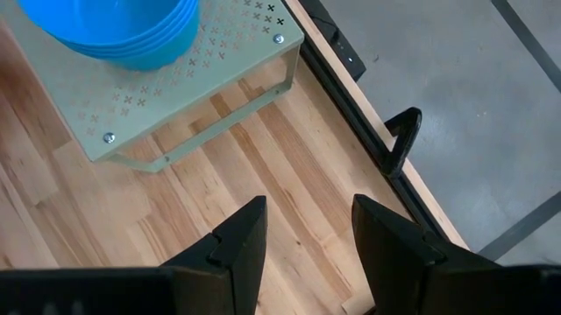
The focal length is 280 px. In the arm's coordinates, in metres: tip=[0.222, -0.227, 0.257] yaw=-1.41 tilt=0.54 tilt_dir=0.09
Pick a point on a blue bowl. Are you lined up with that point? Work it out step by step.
Blue bowl: pixel (100, 23)
Spot straight below the gripper: (284, 207)
Gap right in the image ≈ -0.156 m
Gap up in the image ≈ 0.145 m
Image right, in the arm's axes = (cos(yaw), sin(yaw)) = (cos(-1.41), sin(-1.41)) = (0.160, -0.987)
Image up, in the arm's axes = (-sin(yaw), cos(yaw)) = (0.987, 0.160)
Move = gap right × image right + gap up × image up = -0.156 × (0.160, -0.987) + 0.145 × (0.987, 0.160) = (0.118, 0.177) m
Target = tip + move = (0.222, -0.227) + (0.118, 0.177) = (0.340, -0.050) m
Distance to move = √(0.118² + 0.177²) = 0.213 m
Lined up (within 0.02 m)? 0.213 ≥ 0.02, so no
